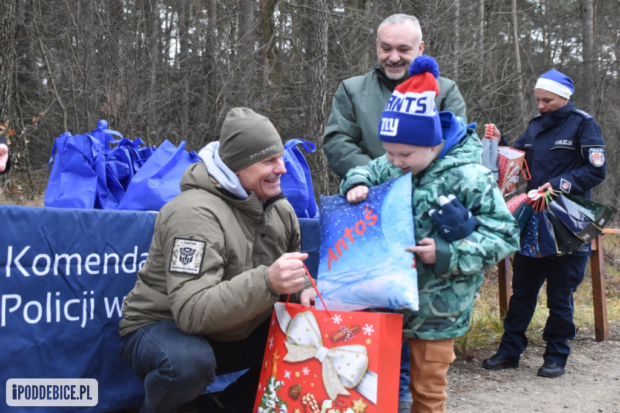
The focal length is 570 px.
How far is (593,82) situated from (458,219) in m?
15.3

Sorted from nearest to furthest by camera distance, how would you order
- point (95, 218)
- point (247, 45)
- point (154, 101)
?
point (95, 218) → point (154, 101) → point (247, 45)

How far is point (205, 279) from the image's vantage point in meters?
2.31

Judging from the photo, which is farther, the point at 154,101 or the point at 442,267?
the point at 154,101

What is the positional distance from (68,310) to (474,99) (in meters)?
8.71

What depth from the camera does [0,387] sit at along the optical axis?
2.62m

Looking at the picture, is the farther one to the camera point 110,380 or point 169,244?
point 110,380

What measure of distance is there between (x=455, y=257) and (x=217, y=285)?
3.18 feet

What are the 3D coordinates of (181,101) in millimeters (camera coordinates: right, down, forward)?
(-2105, -1719, 9344)

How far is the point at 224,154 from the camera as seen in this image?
2.58 meters

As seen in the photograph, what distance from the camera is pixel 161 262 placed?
2504 millimetres

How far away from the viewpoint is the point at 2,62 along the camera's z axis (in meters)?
7.31

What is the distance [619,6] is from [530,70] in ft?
11.3

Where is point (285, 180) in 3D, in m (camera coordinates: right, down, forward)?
(-0.15, -0.16, 3.50)

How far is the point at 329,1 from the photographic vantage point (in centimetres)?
1059

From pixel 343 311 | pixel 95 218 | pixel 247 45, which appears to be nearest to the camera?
pixel 343 311

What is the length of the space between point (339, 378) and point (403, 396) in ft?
3.15

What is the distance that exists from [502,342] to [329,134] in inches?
85.6

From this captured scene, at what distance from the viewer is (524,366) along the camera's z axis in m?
4.31

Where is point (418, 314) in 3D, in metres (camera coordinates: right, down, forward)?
(0.46, 0.46, 2.44)

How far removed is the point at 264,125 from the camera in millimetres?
2596

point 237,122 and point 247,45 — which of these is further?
point 247,45

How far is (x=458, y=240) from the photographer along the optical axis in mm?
2311
